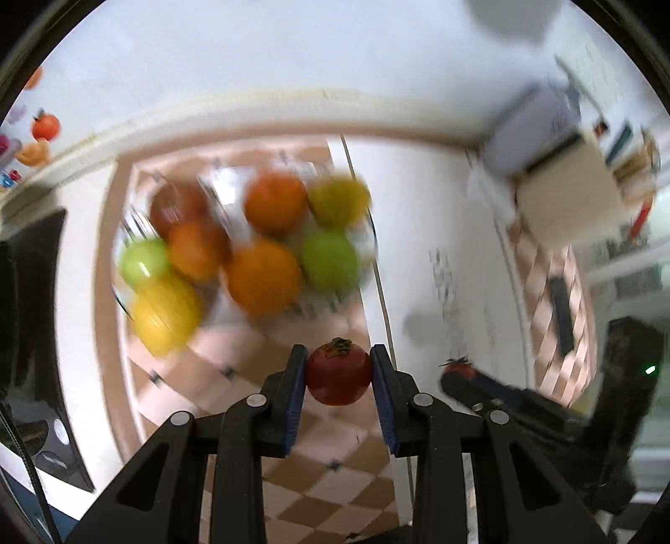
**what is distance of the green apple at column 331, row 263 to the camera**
21.0 centimeters

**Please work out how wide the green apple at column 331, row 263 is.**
4.7 centimeters

